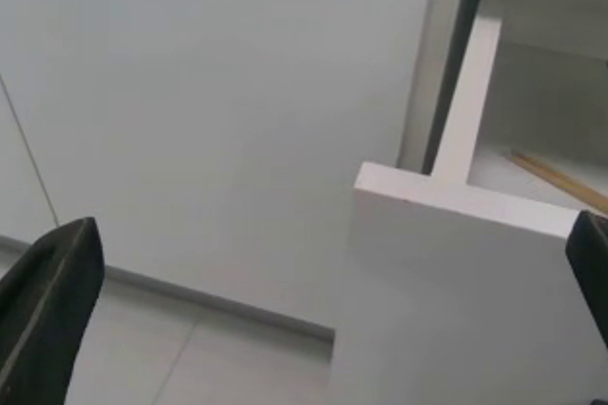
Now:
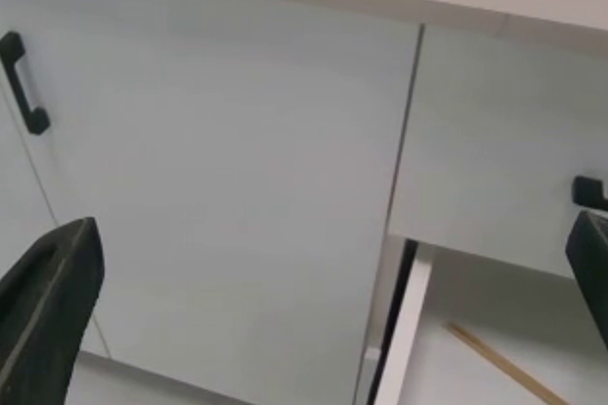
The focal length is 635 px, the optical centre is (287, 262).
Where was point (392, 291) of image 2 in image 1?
[439, 72]
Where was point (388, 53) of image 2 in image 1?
out of view
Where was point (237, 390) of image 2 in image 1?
[226, 283]
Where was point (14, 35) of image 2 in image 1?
out of view
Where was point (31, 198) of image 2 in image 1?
out of view
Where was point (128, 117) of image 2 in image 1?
out of view
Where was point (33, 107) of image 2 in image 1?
out of view
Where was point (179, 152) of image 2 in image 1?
out of view
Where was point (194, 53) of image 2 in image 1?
out of view
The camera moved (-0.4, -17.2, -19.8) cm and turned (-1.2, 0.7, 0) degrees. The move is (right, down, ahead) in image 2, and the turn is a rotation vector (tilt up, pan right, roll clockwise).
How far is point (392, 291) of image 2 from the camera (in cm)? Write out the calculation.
In image 1: (439, 72)
Lens distortion: small
Without the rotation = (439, 72) rotated by (1.2, -0.7, 0) degrees = (432, 58)
Shift in y = 58 - 291 = -233 px
Pixels from centre = 58 - 262 = -204 px
Depth = (focal length · move down - pixels from centre · move ahead) / shift = (635 · (-17.2) - (-204) · (-19.8)) / (-233) = (-10922 - 4039.2) / (-233) = -14961.2 / (-233) = 64.2 cm
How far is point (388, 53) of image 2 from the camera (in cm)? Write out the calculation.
In image 1: out of view, so can't triangulate
Estimated depth ≈ 43.2 cm
